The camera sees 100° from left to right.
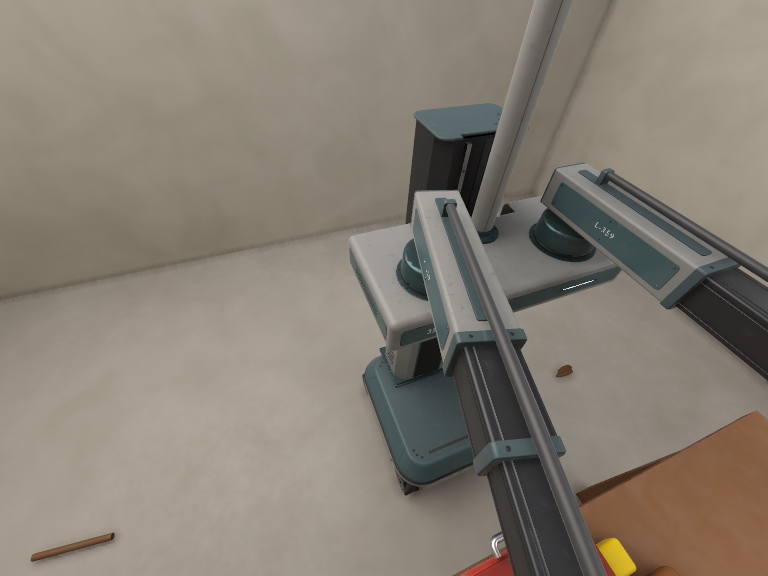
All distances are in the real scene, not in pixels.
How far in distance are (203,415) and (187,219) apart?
1181mm

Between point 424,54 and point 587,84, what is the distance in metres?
1.269

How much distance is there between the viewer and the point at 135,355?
67.15 inches

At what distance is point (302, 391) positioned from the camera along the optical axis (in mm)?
1607

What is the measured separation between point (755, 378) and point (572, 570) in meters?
2.414

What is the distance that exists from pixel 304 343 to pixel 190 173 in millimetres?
1148

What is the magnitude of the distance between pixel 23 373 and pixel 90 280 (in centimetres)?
63.4

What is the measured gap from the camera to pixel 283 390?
1.607 m

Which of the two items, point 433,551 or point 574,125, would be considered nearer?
point 433,551

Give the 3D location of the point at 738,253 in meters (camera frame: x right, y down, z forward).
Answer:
(0.509, -0.050, 0.461)

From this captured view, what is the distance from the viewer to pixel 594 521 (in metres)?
0.628

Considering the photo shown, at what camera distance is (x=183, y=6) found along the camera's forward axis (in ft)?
4.381

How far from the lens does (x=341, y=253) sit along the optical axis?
7.539 feet

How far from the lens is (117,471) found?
4.419 ft

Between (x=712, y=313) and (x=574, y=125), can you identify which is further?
(x=574, y=125)

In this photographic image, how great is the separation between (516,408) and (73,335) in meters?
2.351

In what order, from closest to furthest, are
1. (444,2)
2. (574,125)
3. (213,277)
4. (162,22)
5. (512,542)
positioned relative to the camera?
(512,542)
(162,22)
(444,2)
(213,277)
(574,125)

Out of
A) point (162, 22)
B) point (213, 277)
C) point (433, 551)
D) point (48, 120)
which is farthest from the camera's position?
point (213, 277)

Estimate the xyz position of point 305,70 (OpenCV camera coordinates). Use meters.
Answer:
(-0.404, -1.118, 1.649)

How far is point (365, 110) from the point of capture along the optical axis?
1899 millimetres

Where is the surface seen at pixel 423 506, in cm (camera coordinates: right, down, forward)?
(16.1, 88.9, 130.4)

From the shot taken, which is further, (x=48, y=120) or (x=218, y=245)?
(x=218, y=245)

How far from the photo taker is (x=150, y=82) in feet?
4.812
